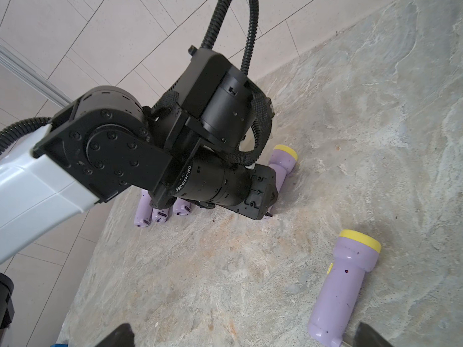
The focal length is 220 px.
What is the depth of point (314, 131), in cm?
41.2
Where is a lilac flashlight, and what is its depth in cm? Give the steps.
Position in the image: (356, 252)
Edge pixels: (318, 340), (363, 234)
Size in the image = √((363 − 318)² + (340 − 234)²) = 115 px
Physical size ≈ 12.1 cm
Distance from the camera = focal length × physical size / size in the image = 220 × 12.1 / 115 = 23.1 cm
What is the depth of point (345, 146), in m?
0.36
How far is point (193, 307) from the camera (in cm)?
39.9
